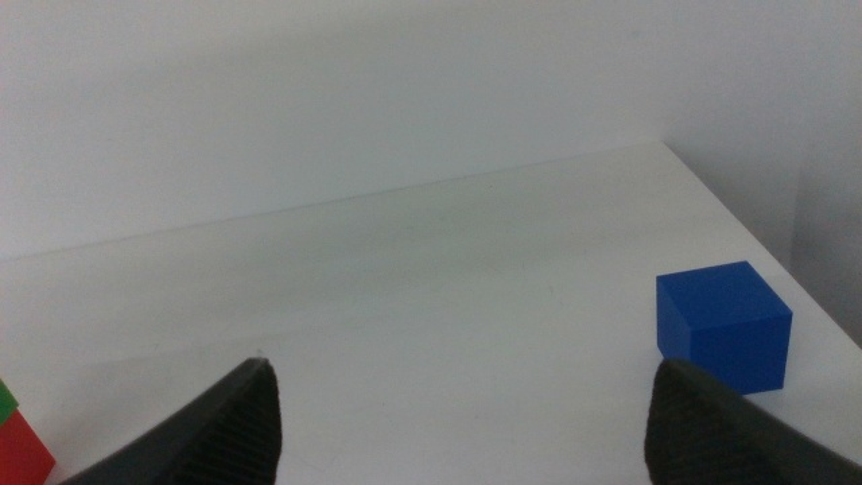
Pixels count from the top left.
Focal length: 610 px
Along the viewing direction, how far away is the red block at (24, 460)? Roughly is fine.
The camera depth at the red block at (24, 460) is 35 cm.
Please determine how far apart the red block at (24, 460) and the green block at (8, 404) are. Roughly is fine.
Taking depth into account, the red block at (24, 460) and the green block at (8, 404) are 4 cm apart.
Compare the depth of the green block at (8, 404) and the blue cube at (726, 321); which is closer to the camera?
Between the green block at (8, 404) and the blue cube at (726, 321), the one that comes first in depth is the blue cube.
